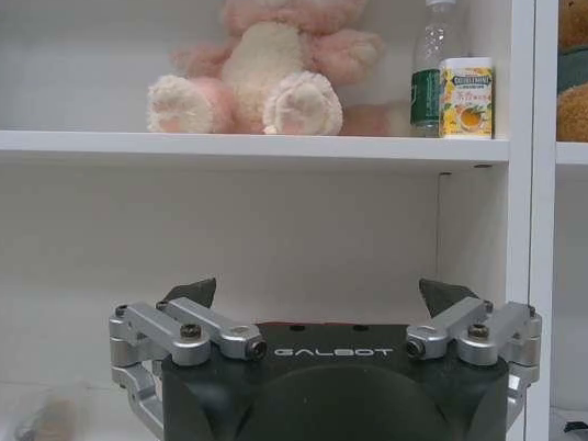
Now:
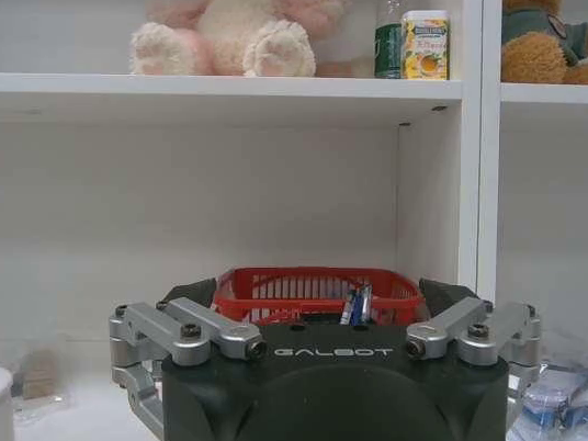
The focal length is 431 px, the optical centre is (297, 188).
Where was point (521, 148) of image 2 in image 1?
[581, 199]
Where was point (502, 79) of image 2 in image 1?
[559, 136]
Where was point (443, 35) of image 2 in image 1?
[488, 85]
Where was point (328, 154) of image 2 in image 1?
[361, 202]
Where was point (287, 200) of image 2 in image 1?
[316, 250]
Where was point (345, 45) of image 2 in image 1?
[380, 86]
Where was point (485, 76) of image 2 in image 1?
[537, 133]
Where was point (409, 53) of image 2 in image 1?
[448, 105]
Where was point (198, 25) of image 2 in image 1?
[221, 72]
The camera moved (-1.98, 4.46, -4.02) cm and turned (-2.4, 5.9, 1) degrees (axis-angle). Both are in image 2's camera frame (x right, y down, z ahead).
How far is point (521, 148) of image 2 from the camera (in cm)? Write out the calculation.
Same point in image 1: (581, 199)
Lens distortion: small
With the camera's turn undone = (581, 199) rotated by (2.4, -5.9, -1) degrees = (521, 177)
Parallax in y = 177 - 148 = 29 px
Pixels from centre = 177 - 188 = -11 px
Depth = (focal length * move down - pixels from centre * move ahead) / parallax = (431 * 4.46 - (-11) * (-4.02)) / 29 = (1922.26 - 44.22) / 29 = 1878.04 / 29 = 64.8 cm
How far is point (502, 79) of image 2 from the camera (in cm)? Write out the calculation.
Same point in image 1: (559, 136)
Lens distortion: small
With the camera's turn undone = (559, 136) rotated by (2.4, -5.9, -1) degrees = (502, 117)
Parallax in y = 117 - 79 = 38 px
Pixels from centre = 117 - 188 = -71 px
Depth = (focal length * move down - pixels from centre * move ahead) / parallax = (431 * 4.46 - (-71) * (-4.02)) / 38 = (1922.26 - 285.42) / 38 = 1636.84 / 38 = 43.1 cm
